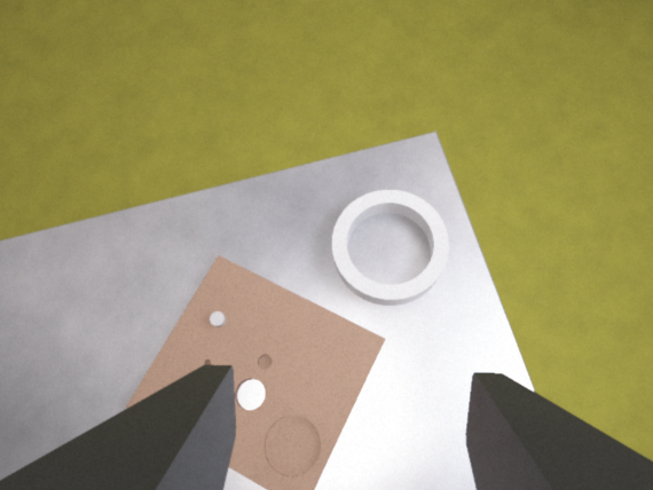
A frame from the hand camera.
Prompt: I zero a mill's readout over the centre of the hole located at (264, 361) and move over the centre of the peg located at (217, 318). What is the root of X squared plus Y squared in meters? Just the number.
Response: 0.05

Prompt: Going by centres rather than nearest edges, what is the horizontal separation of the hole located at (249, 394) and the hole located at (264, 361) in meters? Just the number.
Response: 0.03

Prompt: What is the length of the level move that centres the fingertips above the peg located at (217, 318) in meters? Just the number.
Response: 0.14

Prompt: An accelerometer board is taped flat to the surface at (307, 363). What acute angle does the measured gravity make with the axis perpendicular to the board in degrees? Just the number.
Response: 0

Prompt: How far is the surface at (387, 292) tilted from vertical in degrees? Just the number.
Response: 89

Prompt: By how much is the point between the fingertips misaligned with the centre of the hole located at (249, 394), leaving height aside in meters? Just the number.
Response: 0.09

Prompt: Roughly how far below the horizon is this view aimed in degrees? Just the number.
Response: 71

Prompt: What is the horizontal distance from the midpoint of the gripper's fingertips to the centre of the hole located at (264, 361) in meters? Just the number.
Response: 0.09

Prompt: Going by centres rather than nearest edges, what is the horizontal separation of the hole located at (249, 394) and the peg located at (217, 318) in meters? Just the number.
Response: 0.07

